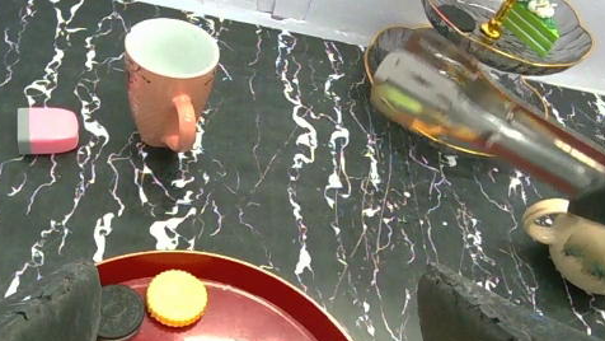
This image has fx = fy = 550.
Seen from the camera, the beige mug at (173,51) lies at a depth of 485 mm.
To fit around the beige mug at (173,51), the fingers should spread 70 mm.
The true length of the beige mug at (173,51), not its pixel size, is 117 mm.
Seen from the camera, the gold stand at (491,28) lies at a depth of 597 mm.
